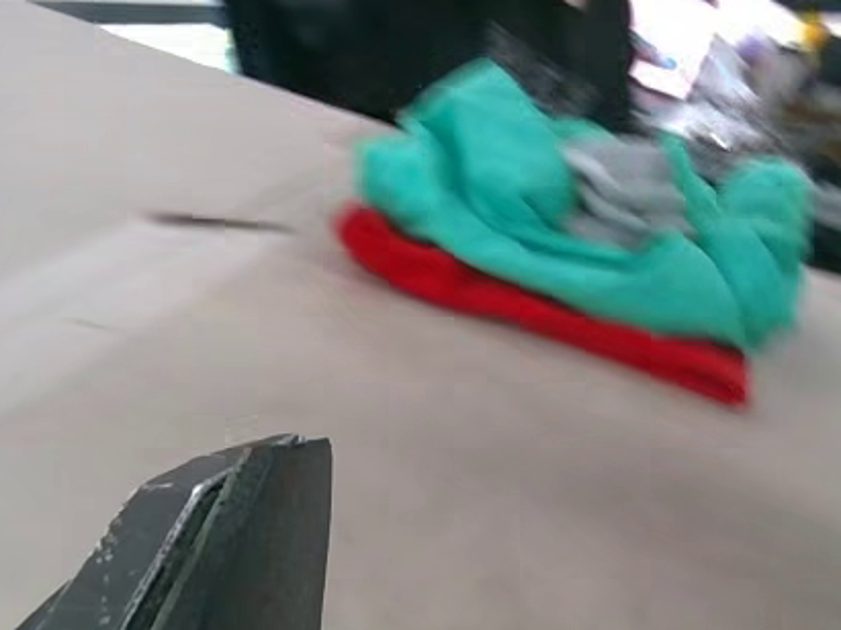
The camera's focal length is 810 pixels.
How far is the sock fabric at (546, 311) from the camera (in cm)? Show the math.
True span ≈ 20.4 cm
Edges: (338, 231), (746, 389)
Span in the image = √((746 - 338)² + (389 - 231)²) = 438 px
Distance from the camera = focal length · true span / span in the image = 810 · 20.4 / 438 = 37.7 cm
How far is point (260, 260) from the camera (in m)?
0.38
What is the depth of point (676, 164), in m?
0.41
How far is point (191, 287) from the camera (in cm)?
33.7
